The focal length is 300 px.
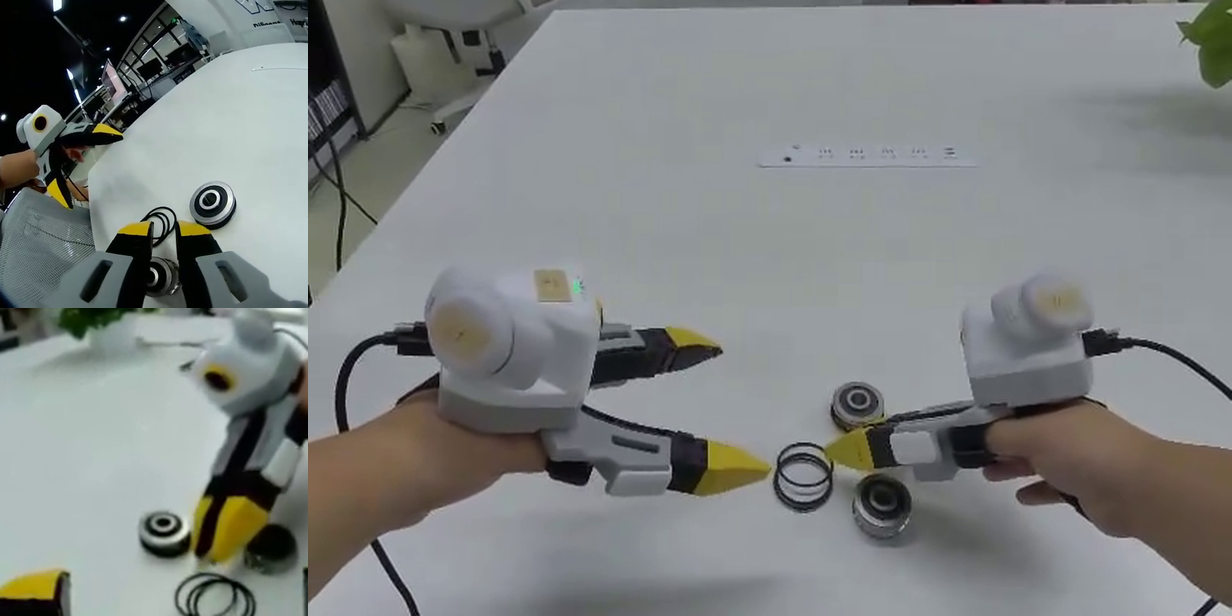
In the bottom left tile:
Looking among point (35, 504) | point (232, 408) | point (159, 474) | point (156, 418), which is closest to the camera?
point (232, 408)

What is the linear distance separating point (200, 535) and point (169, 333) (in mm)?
1117

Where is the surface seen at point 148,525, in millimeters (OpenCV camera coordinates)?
(-5, 52, 243)

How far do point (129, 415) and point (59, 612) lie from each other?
0.409m

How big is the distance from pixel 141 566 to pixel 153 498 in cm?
8.6

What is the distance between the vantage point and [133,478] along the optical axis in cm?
33.2

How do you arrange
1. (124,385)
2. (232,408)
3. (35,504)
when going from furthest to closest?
(124,385) → (35,504) → (232,408)

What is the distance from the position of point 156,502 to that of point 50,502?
0.109 metres

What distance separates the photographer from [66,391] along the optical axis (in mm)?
599

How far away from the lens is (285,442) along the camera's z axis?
19.4cm

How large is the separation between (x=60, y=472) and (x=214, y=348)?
0.739 feet

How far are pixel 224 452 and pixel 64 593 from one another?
196mm

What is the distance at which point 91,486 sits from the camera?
32.1 centimetres

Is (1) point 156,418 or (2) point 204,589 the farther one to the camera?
(1) point 156,418

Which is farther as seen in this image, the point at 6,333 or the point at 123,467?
the point at 6,333

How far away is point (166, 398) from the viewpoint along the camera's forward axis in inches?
21.05

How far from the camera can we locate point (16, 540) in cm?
25.3

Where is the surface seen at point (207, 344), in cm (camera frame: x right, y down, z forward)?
(17.9, -40.1, 97.2)

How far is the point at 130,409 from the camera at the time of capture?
1.628 feet

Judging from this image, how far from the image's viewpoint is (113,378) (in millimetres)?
654

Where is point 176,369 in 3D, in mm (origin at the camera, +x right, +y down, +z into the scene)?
(50, -215, 689)

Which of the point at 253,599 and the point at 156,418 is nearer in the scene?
the point at 253,599

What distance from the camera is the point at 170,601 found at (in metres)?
0.201
